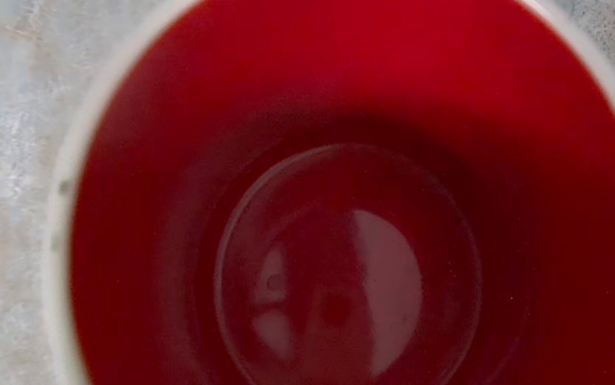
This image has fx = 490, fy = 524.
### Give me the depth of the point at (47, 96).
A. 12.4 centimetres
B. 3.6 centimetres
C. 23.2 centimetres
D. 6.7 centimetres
C.

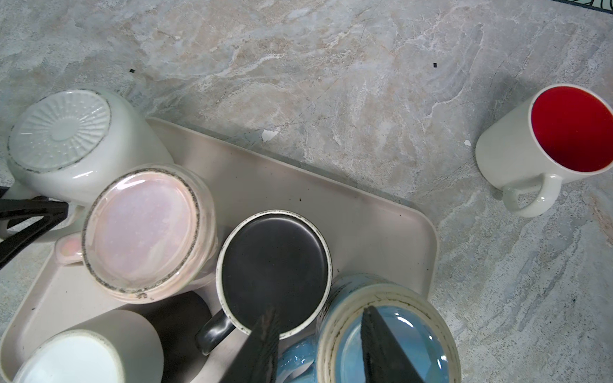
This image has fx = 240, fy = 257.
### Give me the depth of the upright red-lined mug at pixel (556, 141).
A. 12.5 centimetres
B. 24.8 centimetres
B.

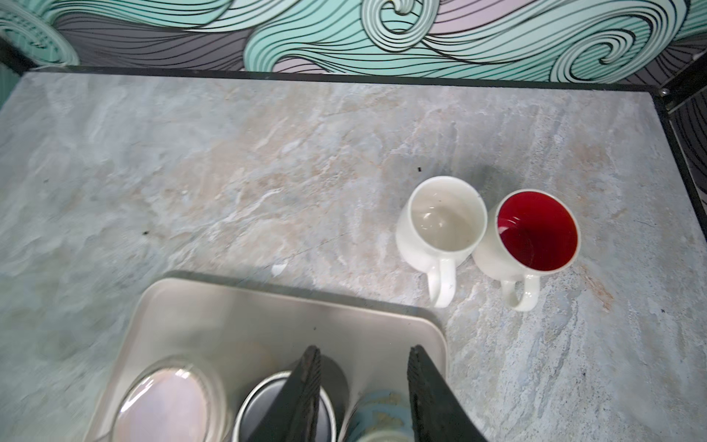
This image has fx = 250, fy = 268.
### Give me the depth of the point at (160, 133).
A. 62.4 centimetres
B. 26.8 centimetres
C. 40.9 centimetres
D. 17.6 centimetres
C.

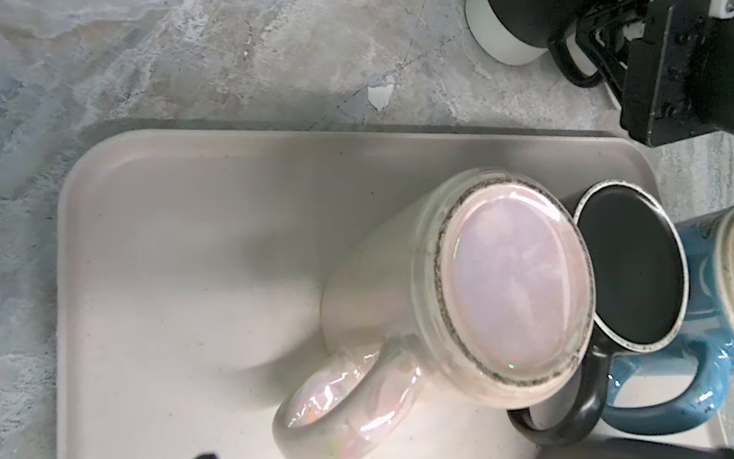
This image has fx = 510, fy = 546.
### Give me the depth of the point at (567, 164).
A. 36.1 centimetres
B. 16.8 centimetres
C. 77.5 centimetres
A.

